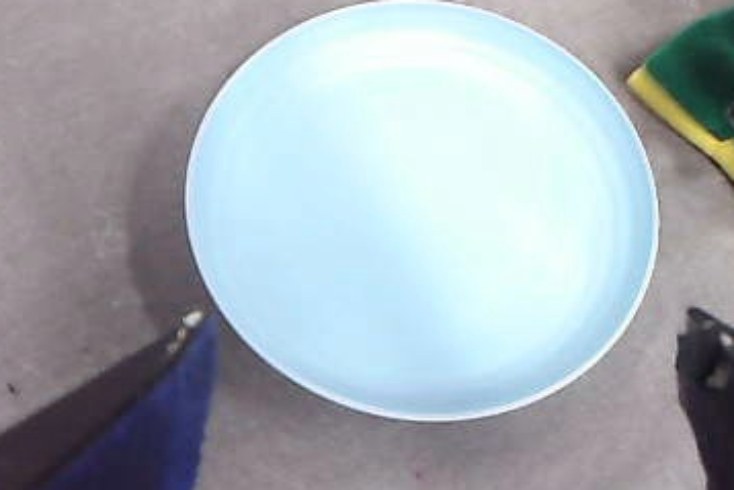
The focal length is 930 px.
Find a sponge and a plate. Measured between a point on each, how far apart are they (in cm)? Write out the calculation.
Sponge: pixel (694, 76), depth ≈ 44.7 cm
Plate: pixel (421, 193), depth ≈ 42.2 cm
Offset in the image plane ≈ 14.1 cm
Depth offset = 44.7 - 42.2 = 2.5 cm
Straight-line distance = sqrt(offset in the image plane^2 + depth offset^2) = sqrt(14.1^2 + 2.5^2) = 14.3 cm
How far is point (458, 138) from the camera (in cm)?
44.0
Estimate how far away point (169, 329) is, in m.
0.38
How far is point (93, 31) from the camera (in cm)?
45.1
